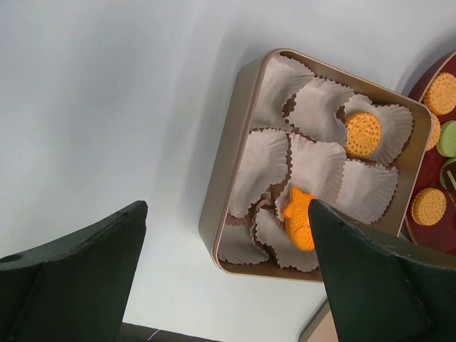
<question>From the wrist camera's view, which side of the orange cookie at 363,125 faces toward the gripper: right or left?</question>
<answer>left</answer>
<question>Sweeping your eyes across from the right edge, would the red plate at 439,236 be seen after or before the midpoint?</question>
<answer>before</answer>
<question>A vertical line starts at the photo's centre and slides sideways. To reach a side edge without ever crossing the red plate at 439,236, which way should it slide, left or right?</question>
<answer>left</answer>
